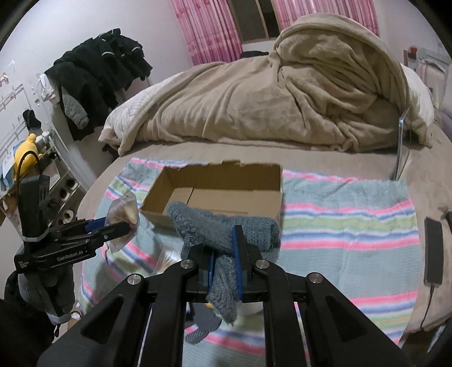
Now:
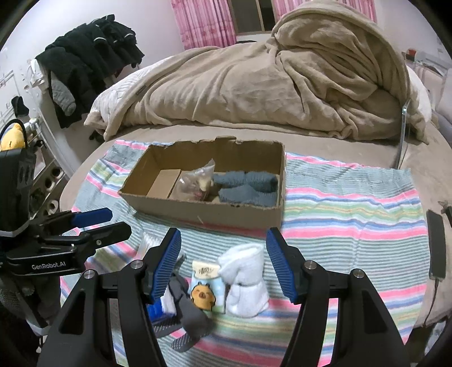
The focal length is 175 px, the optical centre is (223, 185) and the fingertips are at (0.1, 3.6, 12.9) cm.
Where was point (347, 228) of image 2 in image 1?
[338, 240]
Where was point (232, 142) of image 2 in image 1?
[236, 165]
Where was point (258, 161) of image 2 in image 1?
[259, 181]
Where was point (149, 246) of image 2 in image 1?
[168, 256]
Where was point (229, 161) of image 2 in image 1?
[235, 181]
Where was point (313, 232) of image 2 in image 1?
[307, 244]
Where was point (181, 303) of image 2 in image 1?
[194, 303]
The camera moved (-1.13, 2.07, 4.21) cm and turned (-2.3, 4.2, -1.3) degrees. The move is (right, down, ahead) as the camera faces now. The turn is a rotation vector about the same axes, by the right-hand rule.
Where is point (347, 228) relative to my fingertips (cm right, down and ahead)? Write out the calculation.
Match in image 1: (338, 240)
Lens distortion: too large to triangulate
Estimated depth ≈ 18.8 cm
Right of the camera ≈ 16.8 cm
Down from the camera ≈ 5.9 cm
From the fingertips = (right, down, depth) - fingertips = (16.8, 5.9, 18.8) - (0.1, 3.6, 12.9) = (16.7, 2.3, 5.9) cm
Between the fingers? no
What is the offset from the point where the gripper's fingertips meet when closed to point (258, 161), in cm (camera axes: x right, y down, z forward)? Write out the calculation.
Match in image 1: (259, 181)
Lens distortion: small
Without the rotation = (259, 181) rotated by (2.3, -4.2, 1.3) degrees = (246, 175)
Parallax in y = 175 - 161 = 14 px
Pixels from centre = 175 - 185 = -10 px
Depth = (focal length · move down - pixels from centre · move ahead) / parallax = (175 · 2.07 - (-10) · 4.21) / 14 = (362.25 - (-42.1)) / 14 = 404.35 / 14 = 28.9 cm
Right of the camera = (x - centre x) · depth / focal length = (258 - 223) · 28.9 / 175 = 5.8 cm
Down from the camera = (y - centre y) · depth / focal length = (161 - 185) · 28.9 / 175 = -4.0 cm
From the fingertips = (right, down, depth) - fingertips = (5.8, -4.0, 28.9) - (0.1, 3.6, 12.9) = (5.7, -7.6, 16.0) cm
Between the fingers? no
